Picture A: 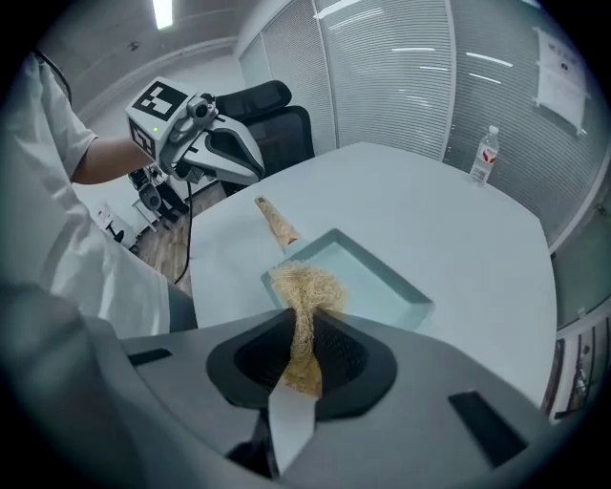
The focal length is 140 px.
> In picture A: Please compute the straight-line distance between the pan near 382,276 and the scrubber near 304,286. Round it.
approximately 0.14 m
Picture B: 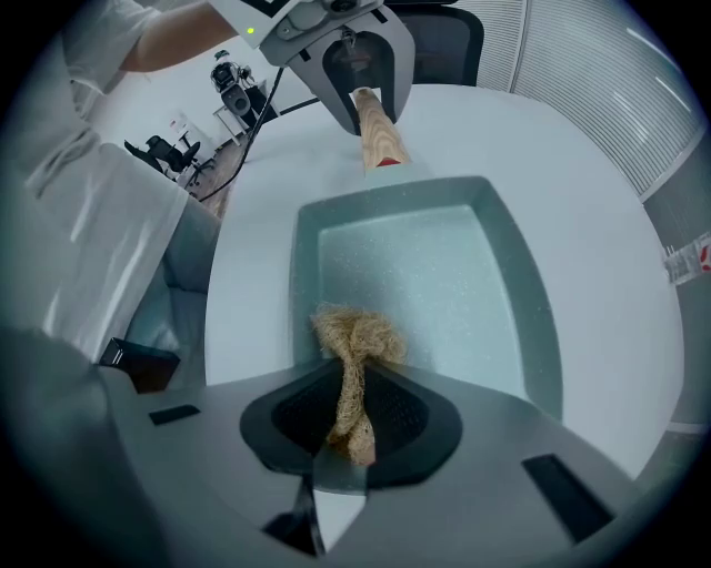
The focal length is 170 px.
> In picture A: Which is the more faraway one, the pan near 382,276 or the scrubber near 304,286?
the pan
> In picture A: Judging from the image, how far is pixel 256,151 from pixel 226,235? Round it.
approximately 0.23 m
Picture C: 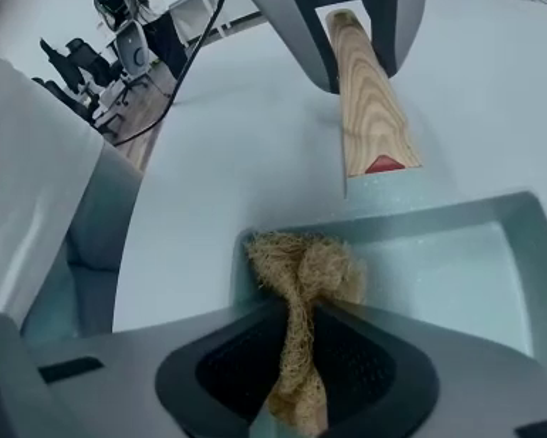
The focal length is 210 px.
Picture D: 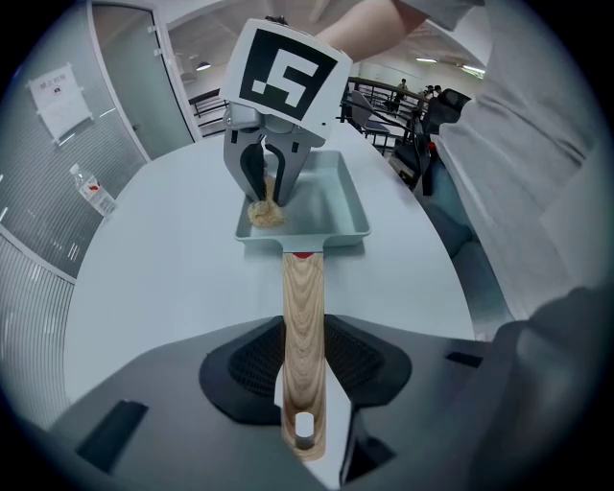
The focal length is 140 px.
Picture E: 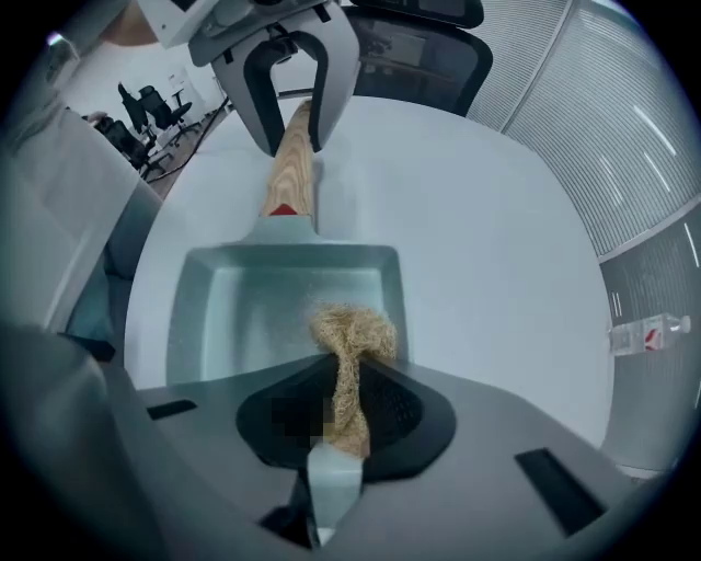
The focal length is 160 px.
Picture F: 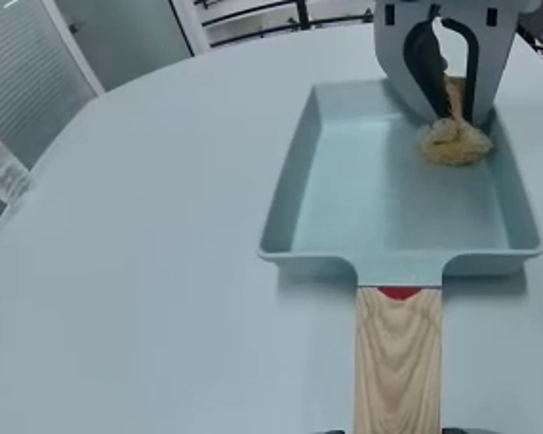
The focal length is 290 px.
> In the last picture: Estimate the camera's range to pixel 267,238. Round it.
approximately 0.18 m
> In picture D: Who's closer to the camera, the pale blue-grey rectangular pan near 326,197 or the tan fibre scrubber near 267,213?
the tan fibre scrubber
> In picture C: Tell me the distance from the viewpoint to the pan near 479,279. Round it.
approximately 0.08 m
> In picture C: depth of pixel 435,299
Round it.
approximately 0.09 m
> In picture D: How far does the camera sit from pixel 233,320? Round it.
approximately 0.14 m
